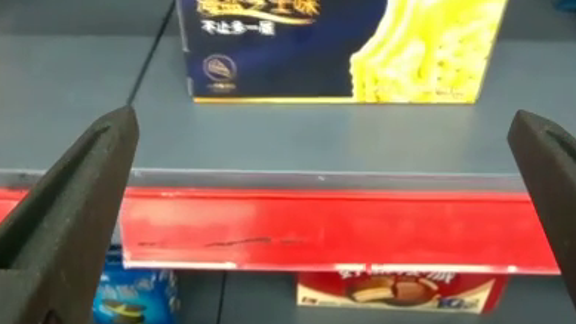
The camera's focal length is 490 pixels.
Prompt: Please report the distance between the lens and pixel x=37, y=25. Report lengths in inches.
Response: Around 13.8in

Prompt: Tell which is farther away: pixel x=418, y=301 or pixel x=400, y=150.
Response: Pixel x=418, y=301

Prompt: Pixel x=191, y=218 — depth? Report lengths in inches.
Response: Around 9.4in

Prompt: What's the distance from my viewpoint to pixel x=530, y=298? Report lengths in inches.
Response: Around 26.0in

Prompt: Pixel x=98, y=99 from pixel x=191, y=218, distance? Report lengths in inches.
Response: Around 4.0in

Prompt: Is pixel x=370, y=132 out past 5.8in from the camera?
Response: Yep

Prompt: Can you estimate how far pixel x=418, y=301 is from pixel x=530, y=298? Report lengths in inches.
Response: Around 6.4in

Prompt: Depth to pixel x=98, y=99, please. Report lengths in inches.
Response: Around 11.2in

